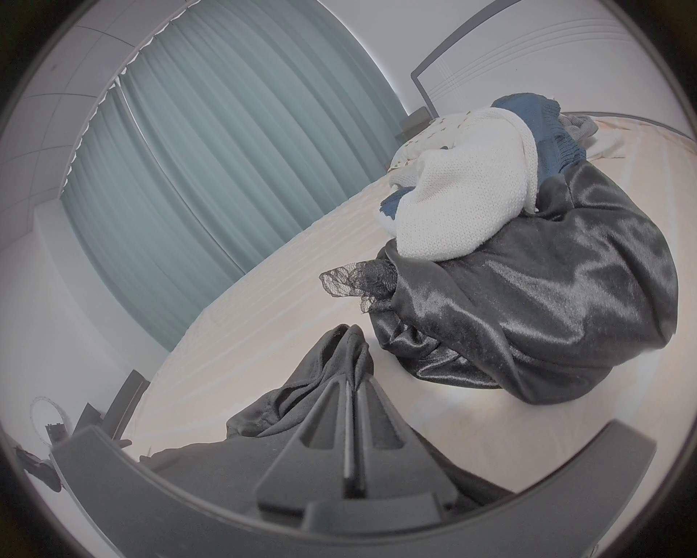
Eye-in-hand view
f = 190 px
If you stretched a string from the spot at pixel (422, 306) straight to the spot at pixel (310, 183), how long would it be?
About 133.3 centimeters
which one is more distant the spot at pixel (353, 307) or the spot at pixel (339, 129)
The spot at pixel (339, 129)
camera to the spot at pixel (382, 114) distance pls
About 109.6 centimeters
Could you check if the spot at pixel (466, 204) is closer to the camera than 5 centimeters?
No
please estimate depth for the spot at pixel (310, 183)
About 120.5 centimeters
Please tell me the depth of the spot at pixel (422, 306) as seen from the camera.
About 9.7 centimeters
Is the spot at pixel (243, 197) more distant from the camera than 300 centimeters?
No
